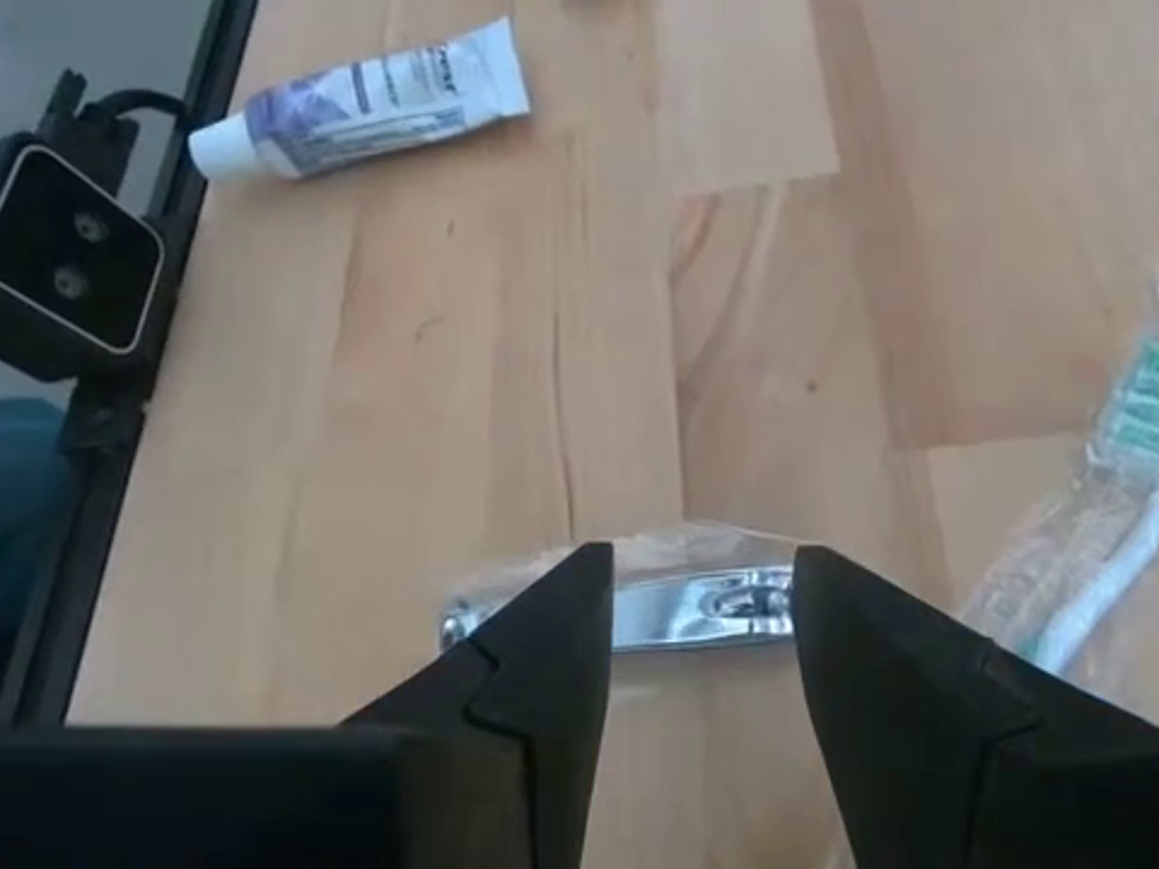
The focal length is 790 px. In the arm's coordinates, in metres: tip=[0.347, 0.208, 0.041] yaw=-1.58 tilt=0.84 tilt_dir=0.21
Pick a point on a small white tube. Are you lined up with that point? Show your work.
Small white tube: pixel (389, 105)
Where the gripper would land, going straight down: (755, 638)
Offset right in the image ≈ -0.094 m
Offset up in the image ≈ 0.154 m
Image right, in the arm's axes = (cos(yaw), sin(yaw)) = (cos(-1.58), sin(-1.58)) = (-0.009, -1.000)
Image up, in the arm's axes = (-sin(yaw), cos(yaw)) = (1.000, -0.009)
Move = offset right · image right + offset up · image up = -0.094 · (-0.009, -1.000) + 0.154 · (1.000, -0.009) = (0.155, 0.093) m
New position = tip + move = (0.347, 0.208) + (0.155, 0.093) = (0.502, 0.301) m
Distance to move = √(0.155² + 0.093²) = 0.181 m
Lined up (within 0.02 m)? 0.181 ≥ 0.02, so no
